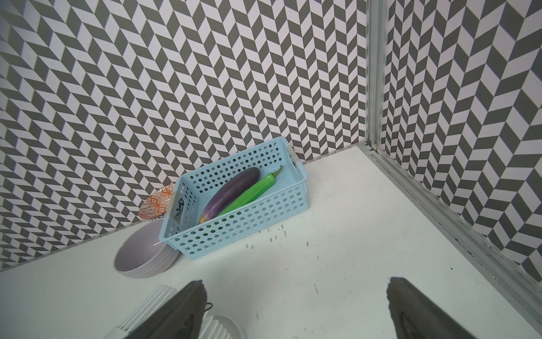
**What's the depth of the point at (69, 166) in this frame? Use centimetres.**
Around 45.9 centimetres.

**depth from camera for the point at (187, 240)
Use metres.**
Around 0.355 metres.

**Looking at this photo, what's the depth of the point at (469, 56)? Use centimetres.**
Around 27.3 centimetres.

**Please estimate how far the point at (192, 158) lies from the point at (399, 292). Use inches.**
Around 20.6 inches.

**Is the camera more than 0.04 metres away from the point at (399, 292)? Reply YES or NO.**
YES.

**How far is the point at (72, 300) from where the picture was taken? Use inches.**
Around 15.4 inches.

